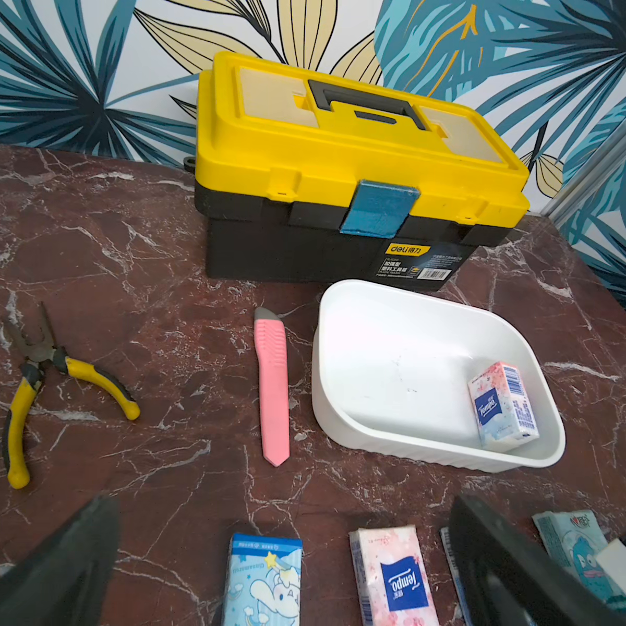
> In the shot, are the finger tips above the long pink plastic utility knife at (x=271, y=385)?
No.
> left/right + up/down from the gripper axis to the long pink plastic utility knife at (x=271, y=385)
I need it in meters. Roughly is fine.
Left: 0.01 m and down: 0.13 m.
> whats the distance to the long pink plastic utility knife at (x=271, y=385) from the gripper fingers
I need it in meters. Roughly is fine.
0.25 m.
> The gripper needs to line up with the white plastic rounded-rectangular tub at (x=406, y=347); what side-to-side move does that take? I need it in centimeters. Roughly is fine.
Right: 15 cm.
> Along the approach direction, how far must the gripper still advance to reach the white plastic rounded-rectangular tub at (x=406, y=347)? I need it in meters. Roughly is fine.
0.30 m.
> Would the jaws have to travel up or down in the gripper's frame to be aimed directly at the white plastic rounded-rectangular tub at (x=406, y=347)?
Down.
